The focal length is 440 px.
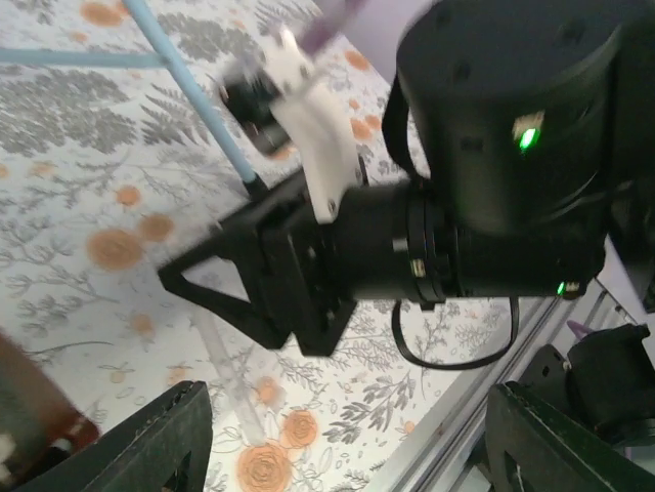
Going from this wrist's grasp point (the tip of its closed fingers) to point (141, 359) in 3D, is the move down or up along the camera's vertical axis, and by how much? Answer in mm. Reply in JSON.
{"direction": "down", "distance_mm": 47}

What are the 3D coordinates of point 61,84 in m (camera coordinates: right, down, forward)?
(-0.249, -0.151, 0.420)

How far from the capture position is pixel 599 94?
10.8cm

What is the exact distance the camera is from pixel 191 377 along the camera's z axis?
1.077 feet

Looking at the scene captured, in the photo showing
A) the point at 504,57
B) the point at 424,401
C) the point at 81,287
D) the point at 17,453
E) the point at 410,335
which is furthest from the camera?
the point at 410,335

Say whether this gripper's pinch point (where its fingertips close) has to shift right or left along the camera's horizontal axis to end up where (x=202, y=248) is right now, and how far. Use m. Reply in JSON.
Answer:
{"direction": "left", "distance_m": 0.062}

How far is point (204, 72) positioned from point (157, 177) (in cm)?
18.0

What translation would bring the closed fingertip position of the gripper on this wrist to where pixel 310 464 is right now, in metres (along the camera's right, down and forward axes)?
(-0.018, 0.129, 0.236)

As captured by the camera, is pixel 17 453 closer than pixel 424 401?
Yes

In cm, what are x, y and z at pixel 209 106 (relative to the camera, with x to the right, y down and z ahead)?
(-9.7, -11.5, 36.8)

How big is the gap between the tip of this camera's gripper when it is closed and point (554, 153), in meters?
0.084

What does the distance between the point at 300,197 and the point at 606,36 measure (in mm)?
125

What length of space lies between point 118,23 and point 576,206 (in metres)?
0.536

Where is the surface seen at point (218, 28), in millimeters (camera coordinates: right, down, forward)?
(-143, -285, 582)

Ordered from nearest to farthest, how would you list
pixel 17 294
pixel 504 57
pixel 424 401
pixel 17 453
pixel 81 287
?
pixel 504 57 → pixel 17 453 → pixel 17 294 → pixel 81 287 → pixel 424 401

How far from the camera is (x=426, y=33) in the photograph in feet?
0.421

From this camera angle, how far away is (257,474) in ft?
1.024

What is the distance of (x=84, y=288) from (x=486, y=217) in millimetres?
299

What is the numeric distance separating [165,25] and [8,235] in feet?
1.099

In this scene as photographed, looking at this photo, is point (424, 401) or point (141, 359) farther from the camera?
point (424, 401)

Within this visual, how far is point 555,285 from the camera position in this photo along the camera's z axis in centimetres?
16.5

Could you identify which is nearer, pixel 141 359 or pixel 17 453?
pixel 17 453

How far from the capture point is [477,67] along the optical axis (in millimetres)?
113

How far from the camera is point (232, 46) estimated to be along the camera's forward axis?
1.881 feet

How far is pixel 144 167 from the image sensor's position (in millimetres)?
411

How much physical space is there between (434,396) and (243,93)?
1.116 ft

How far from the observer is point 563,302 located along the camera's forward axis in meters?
0.589
